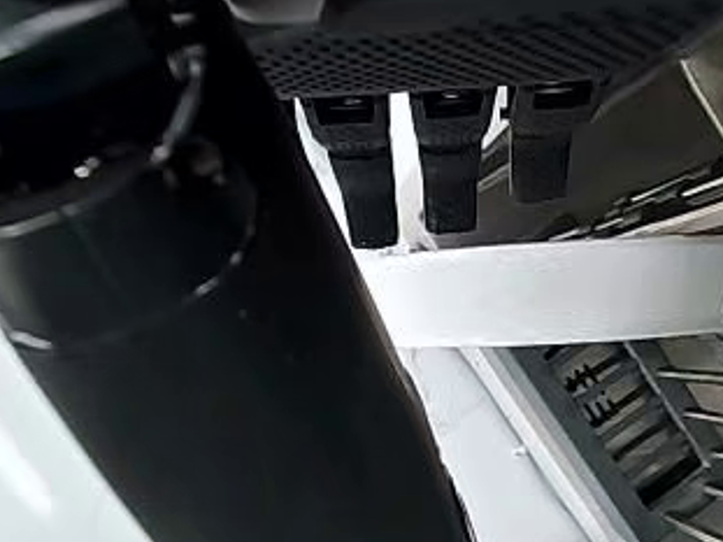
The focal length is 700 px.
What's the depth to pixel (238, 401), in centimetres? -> I'd estimate 6.2 centimetres.
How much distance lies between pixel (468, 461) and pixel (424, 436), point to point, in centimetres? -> About 51.7 centimetres.
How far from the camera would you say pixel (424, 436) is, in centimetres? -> It's 7.7 centimetres away.
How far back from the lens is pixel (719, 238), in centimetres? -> The camera is 22.5 centimetres from pixel (719, 238).
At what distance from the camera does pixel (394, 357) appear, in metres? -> 0.074 metres.
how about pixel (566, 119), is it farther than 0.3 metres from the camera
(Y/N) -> N
